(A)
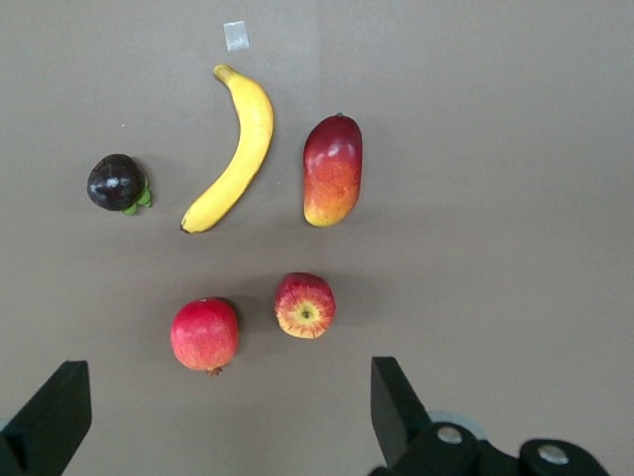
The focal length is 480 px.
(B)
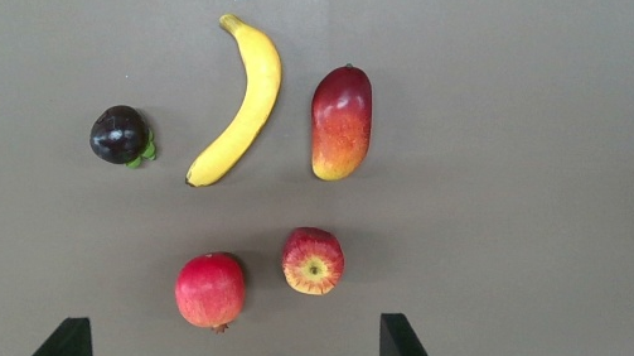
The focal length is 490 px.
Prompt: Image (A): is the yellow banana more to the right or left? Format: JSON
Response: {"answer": "left"}

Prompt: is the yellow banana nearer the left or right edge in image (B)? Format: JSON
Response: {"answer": "left"}

